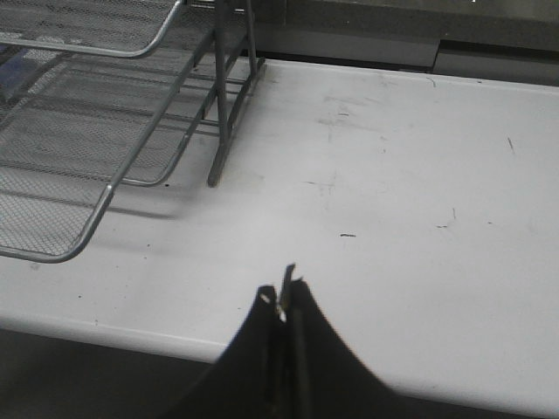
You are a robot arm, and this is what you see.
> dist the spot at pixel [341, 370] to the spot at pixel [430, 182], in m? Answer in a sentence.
A straight line from the spot at pixel [341, 370] to the spot at pixel [430, 182] would be 0.444 m long.
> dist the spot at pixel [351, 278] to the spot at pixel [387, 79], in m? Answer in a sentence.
A straight line from the spot at pixel [351, 278] to the spot at pixel [387, 79] would be 0.367 m long.
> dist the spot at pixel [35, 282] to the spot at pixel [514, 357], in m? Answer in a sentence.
A straight line from the spot at pixel [35, 282] to the spot at pixel [514, 357] would be 0.399 m long.
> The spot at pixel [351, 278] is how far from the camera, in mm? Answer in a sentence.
The spot at pixel [351, 278] sits 388 mm from the camera.
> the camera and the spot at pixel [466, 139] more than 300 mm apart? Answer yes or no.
Yes
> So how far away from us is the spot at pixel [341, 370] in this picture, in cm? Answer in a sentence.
In camera coordinates, the spot at pixel [341, 370] has a depth of 7.3 cm.
